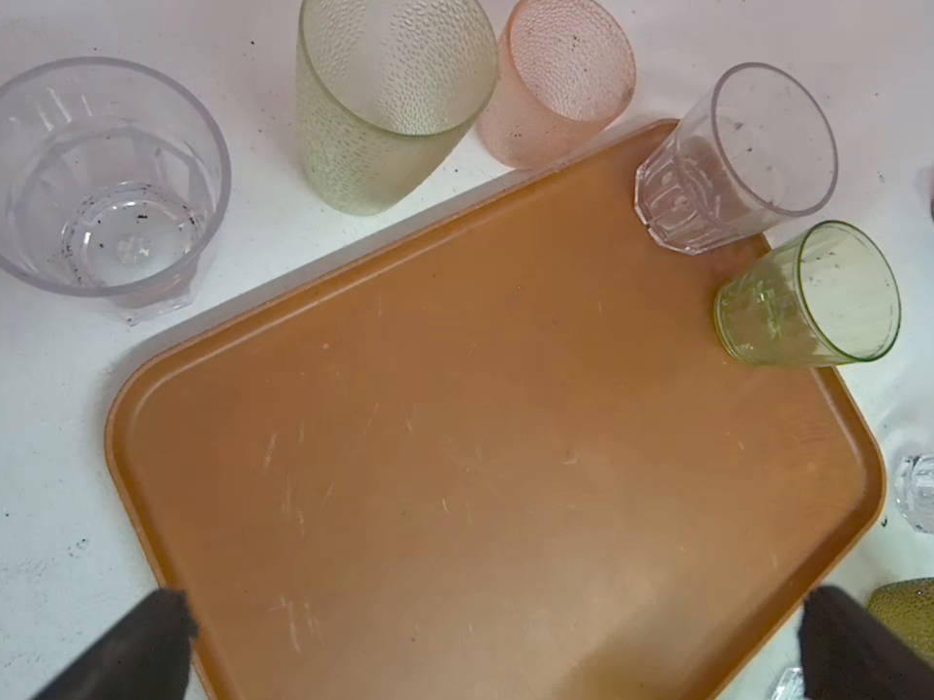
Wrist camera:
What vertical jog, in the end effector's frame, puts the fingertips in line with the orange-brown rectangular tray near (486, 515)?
Move 165 millimeters down.
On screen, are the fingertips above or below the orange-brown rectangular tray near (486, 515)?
The fingertips appear below the orange-brown rectangular tray near (486, 515) in the camera image.
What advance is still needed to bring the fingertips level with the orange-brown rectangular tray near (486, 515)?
About 177 millimeters, forward only.
